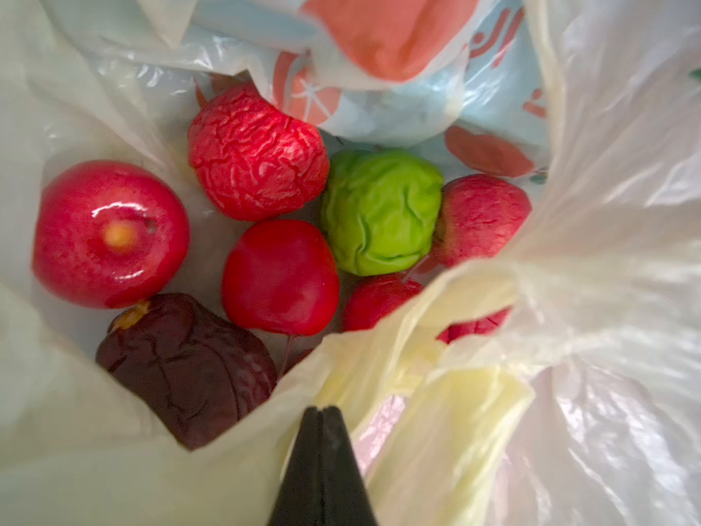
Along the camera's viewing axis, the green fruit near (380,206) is 16.4 centimetres out.
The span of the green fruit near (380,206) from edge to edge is 5.7 centimetres.
